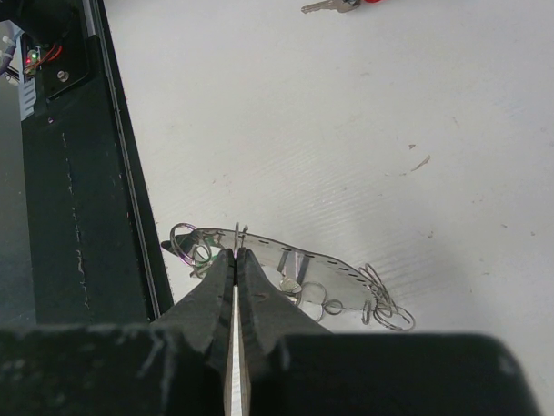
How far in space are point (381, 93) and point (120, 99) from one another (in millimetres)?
278

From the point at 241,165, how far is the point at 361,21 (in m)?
0.168

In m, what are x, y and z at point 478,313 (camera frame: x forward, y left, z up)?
(0.274, -0.133, -0.071)

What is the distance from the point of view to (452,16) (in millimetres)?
337

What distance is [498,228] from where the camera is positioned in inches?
11.21

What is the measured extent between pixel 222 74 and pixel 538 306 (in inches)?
12.68

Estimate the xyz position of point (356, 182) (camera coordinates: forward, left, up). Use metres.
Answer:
(0.322, -0.062, 0.020)

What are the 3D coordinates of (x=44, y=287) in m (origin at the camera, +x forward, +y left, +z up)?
(0.383, 0.241, -0.082)

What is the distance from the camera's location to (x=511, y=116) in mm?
303

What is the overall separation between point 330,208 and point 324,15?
0.619ft

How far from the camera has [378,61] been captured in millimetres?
345

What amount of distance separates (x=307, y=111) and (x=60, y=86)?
1.015ft

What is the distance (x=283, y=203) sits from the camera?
334 mm

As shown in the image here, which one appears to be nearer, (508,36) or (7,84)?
(508,36)

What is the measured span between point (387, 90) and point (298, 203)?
119 mm

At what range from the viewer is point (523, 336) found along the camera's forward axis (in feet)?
0.865

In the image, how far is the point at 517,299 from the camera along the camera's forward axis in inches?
10.63

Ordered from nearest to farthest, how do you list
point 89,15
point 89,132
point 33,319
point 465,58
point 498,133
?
point 498,133 → point 465,58 → point 33,319 → point 89,132 → point 89,15

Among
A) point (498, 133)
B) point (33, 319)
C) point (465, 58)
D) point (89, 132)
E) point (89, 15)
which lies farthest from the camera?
point (89, 15)

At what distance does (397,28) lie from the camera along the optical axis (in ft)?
1.144

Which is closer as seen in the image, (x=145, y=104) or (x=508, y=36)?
(x=508, y=36)

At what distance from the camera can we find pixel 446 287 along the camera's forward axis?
0.283m
